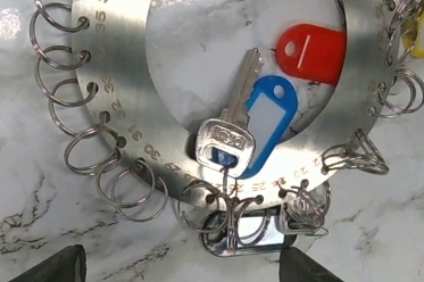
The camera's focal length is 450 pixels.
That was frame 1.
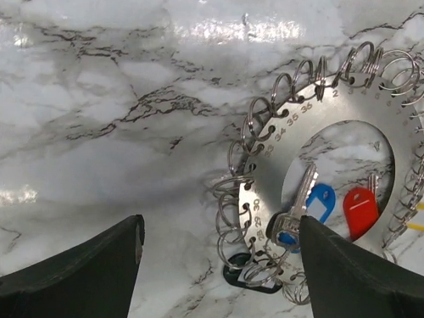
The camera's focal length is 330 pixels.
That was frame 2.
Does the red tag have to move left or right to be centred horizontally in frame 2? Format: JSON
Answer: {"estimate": "left"}
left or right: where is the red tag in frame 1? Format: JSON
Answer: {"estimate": "right"}
